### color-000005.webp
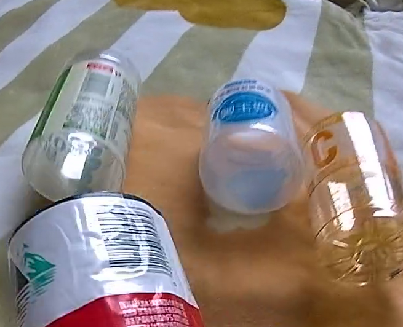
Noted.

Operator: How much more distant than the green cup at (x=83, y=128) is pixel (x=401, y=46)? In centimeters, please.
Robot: About 23.6cm
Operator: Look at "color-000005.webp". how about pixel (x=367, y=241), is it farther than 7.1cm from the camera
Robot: Yes
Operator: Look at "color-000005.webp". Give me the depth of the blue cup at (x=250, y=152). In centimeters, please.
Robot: About 20.9cm
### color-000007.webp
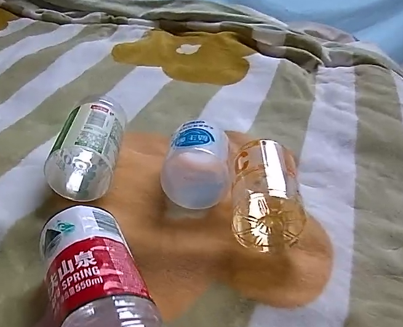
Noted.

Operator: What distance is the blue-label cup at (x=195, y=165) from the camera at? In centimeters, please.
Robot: About 32.7cm
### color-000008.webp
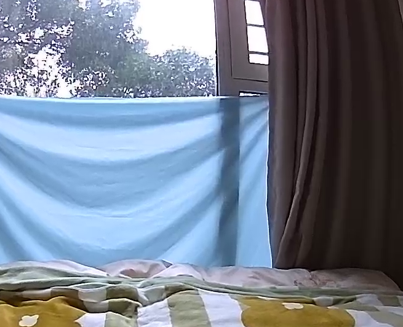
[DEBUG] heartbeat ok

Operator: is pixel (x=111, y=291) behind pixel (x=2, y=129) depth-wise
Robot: No
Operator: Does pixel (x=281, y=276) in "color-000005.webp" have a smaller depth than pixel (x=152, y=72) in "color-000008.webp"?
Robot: Yes
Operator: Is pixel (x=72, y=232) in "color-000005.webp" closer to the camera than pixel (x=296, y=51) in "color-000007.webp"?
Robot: Yes
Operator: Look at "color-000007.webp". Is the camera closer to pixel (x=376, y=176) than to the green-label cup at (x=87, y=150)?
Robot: No
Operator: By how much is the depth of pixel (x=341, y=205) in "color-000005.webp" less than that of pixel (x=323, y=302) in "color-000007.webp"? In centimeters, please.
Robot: 8.8cm
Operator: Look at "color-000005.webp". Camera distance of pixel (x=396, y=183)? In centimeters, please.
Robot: About 18.2cm
